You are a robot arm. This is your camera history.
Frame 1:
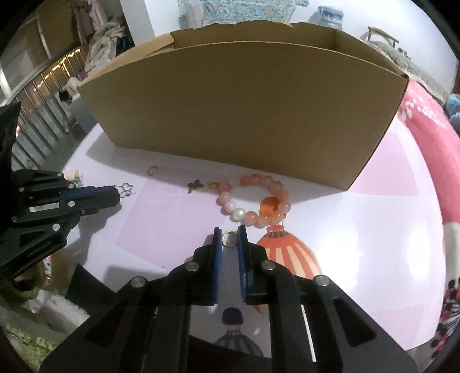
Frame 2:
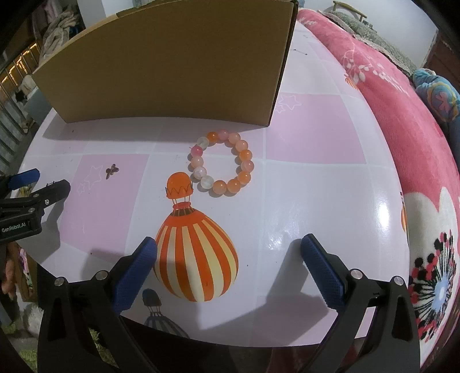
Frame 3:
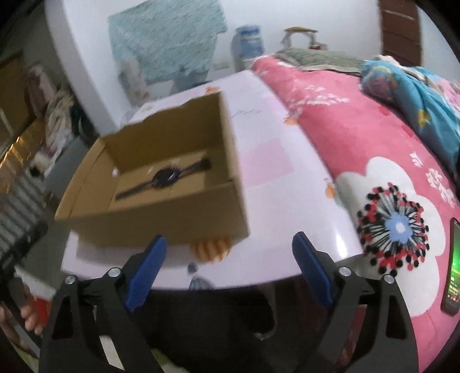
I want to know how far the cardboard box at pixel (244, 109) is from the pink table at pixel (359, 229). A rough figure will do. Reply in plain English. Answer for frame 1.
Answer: The distance of the cardboard box at pixel (244, 109) from the pink table at pixel (359, 229) is about 125 mm.
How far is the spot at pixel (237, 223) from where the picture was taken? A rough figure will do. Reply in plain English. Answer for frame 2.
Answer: The spot at pixel (237, 223) has a depth from the camera of 117 mm.
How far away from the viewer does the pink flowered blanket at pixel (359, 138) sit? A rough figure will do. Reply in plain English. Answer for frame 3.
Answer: The distance from the camera to the pink flowered blanket at pixel (359, 138) comes out to 244 mm.
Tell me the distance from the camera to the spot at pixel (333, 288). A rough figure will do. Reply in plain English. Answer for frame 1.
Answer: The distance between the lens and the spot at pixel (333, 288) is 58 mm.
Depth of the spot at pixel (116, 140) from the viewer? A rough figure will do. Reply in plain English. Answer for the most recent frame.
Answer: The spot at pixel (116, 140) appears at a camera distance of 292 mm.
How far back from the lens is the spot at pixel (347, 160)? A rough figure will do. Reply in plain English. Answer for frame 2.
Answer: The spot at pixel (347, 160) lies at roughly 132 mm from the camera.
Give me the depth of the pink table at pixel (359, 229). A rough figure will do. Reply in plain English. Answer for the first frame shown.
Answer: The estimated depth of the pink table at pixel (359, 229) from the camera is 111 mm.
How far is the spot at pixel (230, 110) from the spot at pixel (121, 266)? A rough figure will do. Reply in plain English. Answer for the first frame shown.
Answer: The distance of the spot at pixel (230, 110) from the spot at pixel (121, 266) is about 152 mm.
